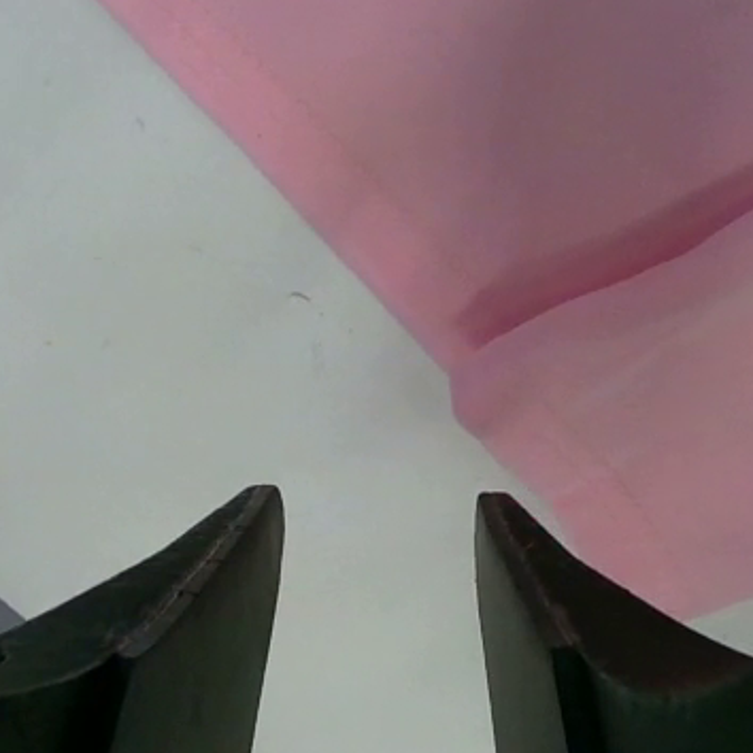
### Within 5 cm, is the end effector aimed at the pink cloth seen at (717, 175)? Answer yes or no.
no

